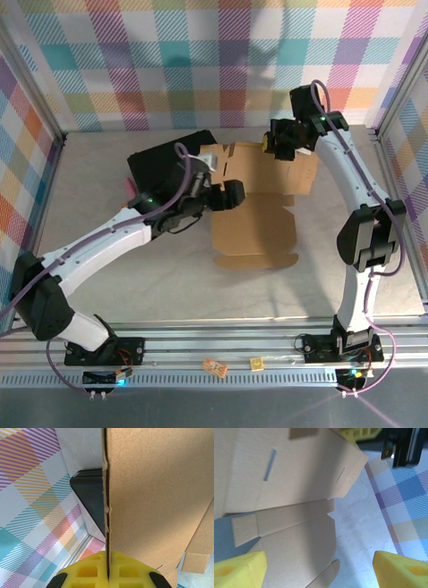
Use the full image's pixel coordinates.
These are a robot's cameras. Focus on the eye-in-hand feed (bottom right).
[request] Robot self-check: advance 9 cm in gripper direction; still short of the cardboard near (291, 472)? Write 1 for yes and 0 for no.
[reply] 1
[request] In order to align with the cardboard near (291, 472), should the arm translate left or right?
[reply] Left
